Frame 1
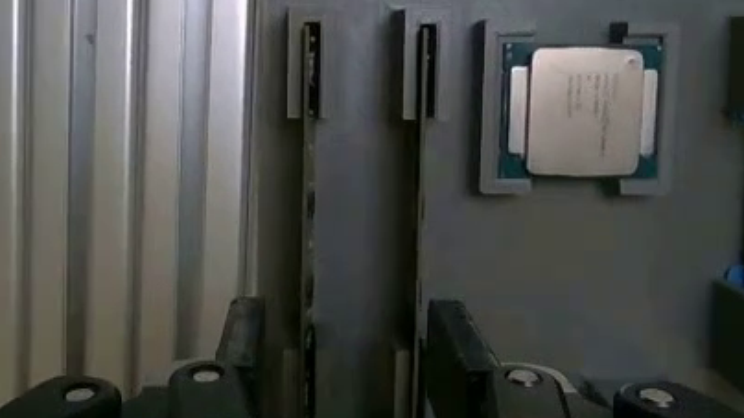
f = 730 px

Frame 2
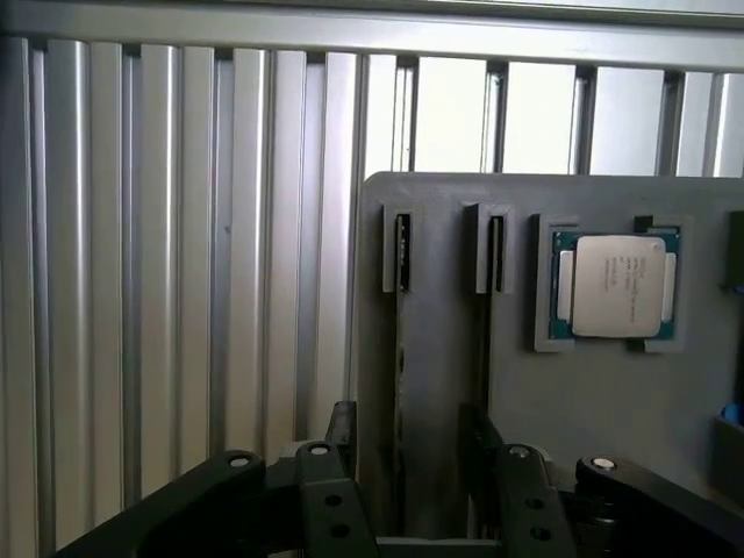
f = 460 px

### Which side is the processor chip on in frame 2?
Right

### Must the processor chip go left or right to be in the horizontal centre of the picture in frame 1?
Left

